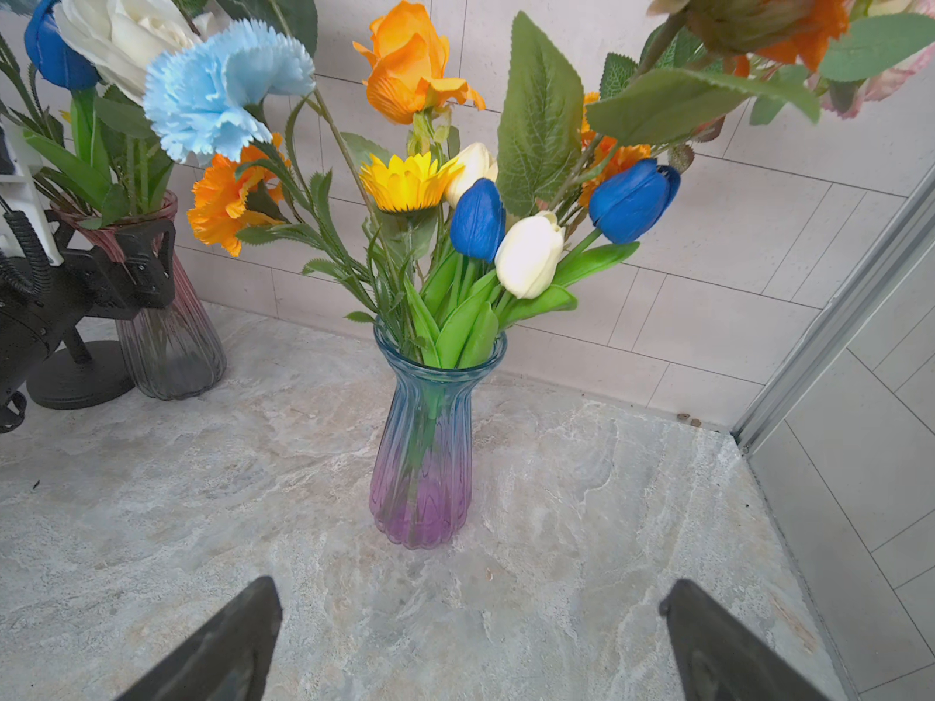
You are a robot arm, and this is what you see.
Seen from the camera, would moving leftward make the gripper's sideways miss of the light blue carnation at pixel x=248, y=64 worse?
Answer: no
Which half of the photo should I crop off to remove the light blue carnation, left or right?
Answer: left
